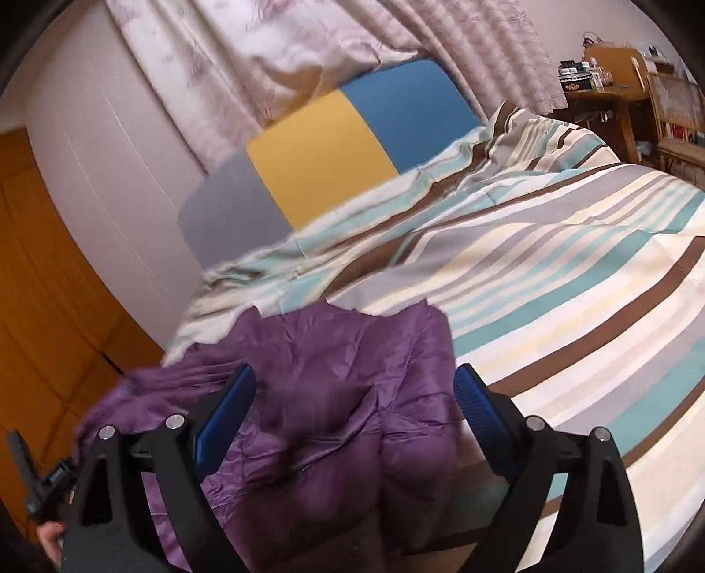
Query: What depth does the camera see point (191, 263) at (mm)?
Result: Maybe 1272 mm.
Query: Between point (474, 423) and point (433, 354), which is nearer the lens?
Result: Point (474, 423), I think.
Query: Which one is more distant from the lens: point (360, 399) or point (375, 219)?
Result: Point (375, 219) is more distant.
Query: Find the distance between point (514, 284) and the camera. [mm]
Result: Around 215 mm.
Query: How far is point (331, 314) from me, looking through this camera (mm)?
Result: It's 287 mm away.
Query: Point (433, 354) from point (360, 399), distance (mm)?
Result: About 61 mm, straight-line.
